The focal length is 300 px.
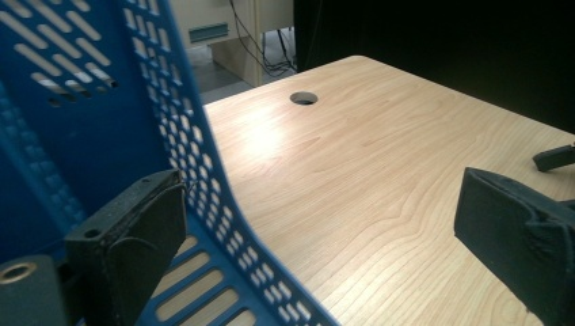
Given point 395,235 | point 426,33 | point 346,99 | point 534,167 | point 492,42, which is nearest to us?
point 395,235

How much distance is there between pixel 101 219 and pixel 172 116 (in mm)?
164

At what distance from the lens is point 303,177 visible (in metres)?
0.363

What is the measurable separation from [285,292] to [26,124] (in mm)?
216

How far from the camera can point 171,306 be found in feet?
0.792

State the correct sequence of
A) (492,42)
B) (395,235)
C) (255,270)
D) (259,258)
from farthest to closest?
1. (492,42)
2. (395,235)
3. (255,270)
4. (259,258)

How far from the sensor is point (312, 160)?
0.387 meters

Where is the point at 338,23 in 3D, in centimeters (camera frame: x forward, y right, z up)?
(147.2, 25.4, 69.9)

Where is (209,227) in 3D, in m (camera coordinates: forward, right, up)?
(0.270, -0.072, -0.059)

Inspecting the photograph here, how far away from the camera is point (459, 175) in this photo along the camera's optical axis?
37.1cm

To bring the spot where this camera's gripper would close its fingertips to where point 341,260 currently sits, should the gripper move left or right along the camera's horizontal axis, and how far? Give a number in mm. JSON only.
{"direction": "right", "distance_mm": 41}

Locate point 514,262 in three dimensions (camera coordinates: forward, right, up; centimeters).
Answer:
(7.0, 5.5, -2.4)

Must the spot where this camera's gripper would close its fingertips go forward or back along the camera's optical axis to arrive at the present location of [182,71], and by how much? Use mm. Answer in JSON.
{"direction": "forward", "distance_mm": 45}

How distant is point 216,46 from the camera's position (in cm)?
203.5

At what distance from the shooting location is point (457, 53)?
0.967m

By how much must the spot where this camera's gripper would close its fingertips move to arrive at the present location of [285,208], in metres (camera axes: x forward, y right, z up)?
(0.212, -0.012, -0.042)

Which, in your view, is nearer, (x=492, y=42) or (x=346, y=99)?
(x=346, y=99)

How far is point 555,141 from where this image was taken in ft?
1.414

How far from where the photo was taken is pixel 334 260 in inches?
10.94

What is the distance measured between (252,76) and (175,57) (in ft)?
5.717

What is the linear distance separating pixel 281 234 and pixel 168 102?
0.166 meters

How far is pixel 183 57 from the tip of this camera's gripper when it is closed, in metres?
0.096

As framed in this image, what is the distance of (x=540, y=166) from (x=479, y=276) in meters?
0.208

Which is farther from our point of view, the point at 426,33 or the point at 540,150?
the point at 426,33

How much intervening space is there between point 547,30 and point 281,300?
3.163ft

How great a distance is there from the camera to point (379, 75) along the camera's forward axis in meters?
0.598

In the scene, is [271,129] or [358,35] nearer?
[271,129]
